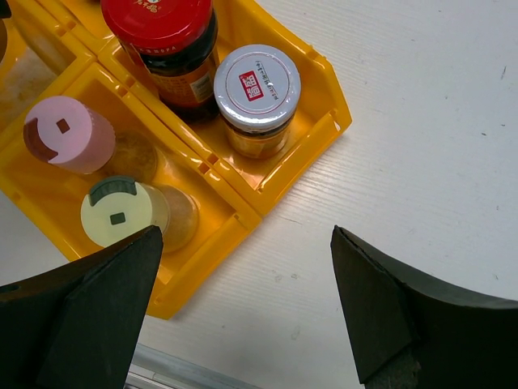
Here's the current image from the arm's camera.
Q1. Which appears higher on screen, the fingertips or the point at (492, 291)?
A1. In the image, the fingertips appear higher than the point at (492, 291).

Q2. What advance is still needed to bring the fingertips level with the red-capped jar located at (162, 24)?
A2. About 11.2 centimeters, forward only.

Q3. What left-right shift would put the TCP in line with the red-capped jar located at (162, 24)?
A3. 5.1 centimeters to the left to line up with the red-capped jar located at (162, 24).

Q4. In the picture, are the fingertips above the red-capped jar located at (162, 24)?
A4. No.

